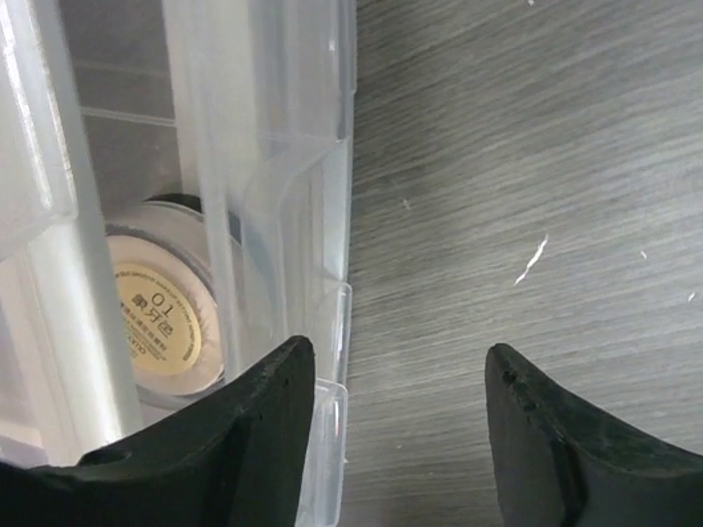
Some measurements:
Is the distance from the camera to pixel (329, 357) greater than the distance to pixel (633, 119)?
(1) Yes
(2) No
Answer: (1) Yes
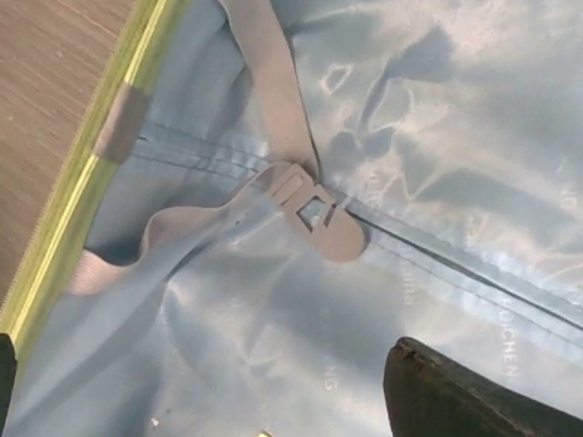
Is the distance from the camera to pixel (180, 338) greater than the distance to pixel (140, 78)?
(1) Yes
(2) No
Answer: (1) Yes
